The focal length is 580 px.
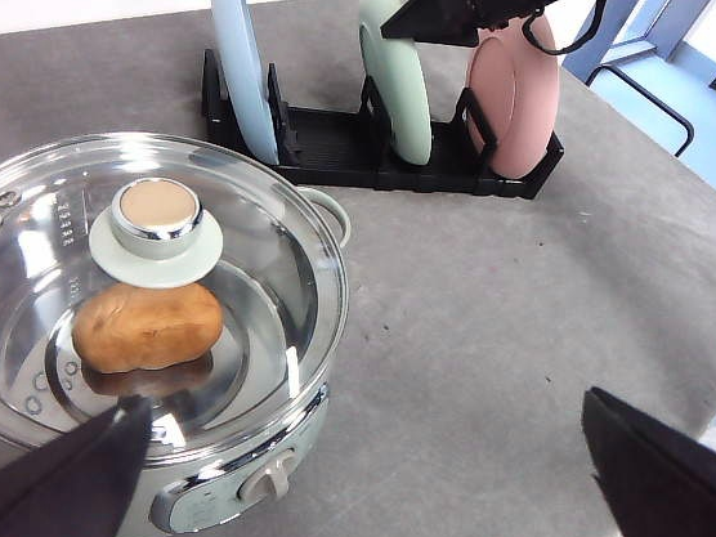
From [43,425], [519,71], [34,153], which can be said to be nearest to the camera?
[43,425]

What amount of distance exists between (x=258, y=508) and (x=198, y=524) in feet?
0.284

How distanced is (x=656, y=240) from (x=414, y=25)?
1.473 ft

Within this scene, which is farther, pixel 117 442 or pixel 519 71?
pixel 519 71

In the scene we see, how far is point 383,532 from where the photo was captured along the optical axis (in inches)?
17.19

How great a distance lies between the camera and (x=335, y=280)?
404mm

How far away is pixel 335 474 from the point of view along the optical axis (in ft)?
1.495

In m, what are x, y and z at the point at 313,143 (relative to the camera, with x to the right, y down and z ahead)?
(-0.053, -0.149, 0.696)

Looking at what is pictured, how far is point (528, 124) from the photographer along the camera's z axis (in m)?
0.622

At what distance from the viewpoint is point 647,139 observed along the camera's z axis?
36.73 inches

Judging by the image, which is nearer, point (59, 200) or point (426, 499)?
point (59, 200)

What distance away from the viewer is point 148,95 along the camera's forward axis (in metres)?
0.684

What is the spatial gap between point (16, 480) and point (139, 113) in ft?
2.111

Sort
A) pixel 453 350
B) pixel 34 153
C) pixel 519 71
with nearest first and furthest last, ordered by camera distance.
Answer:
pixel 34 153, pixel 453 350, pixel 519 71

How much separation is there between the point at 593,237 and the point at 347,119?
345 mm

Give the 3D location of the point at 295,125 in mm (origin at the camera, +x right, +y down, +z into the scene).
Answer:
(-75, -173, 709)

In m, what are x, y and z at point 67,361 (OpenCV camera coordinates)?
(-0.200, 0.064, 0.413)

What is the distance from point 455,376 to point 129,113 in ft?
1.481

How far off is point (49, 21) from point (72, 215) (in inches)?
17.58

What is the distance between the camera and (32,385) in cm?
39.6

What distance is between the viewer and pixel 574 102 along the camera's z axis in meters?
0.950

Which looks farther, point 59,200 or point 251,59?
point 251,59

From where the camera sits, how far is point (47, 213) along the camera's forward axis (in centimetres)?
38.5
